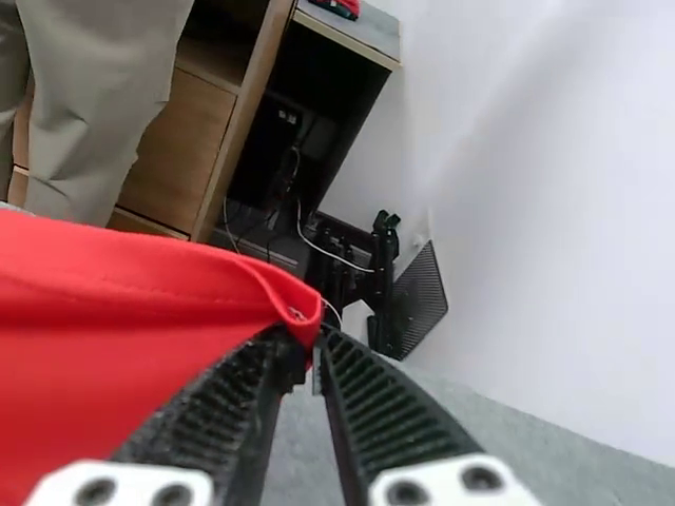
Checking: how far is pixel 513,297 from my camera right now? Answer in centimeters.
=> 77.9 cm
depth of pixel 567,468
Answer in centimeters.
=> 35.7 cm
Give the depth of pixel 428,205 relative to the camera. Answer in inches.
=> 47.5 in
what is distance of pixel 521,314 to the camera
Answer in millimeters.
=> 749 mm
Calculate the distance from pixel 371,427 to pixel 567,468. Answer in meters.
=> 0.340 m
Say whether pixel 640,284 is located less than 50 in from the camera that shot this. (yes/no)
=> yes
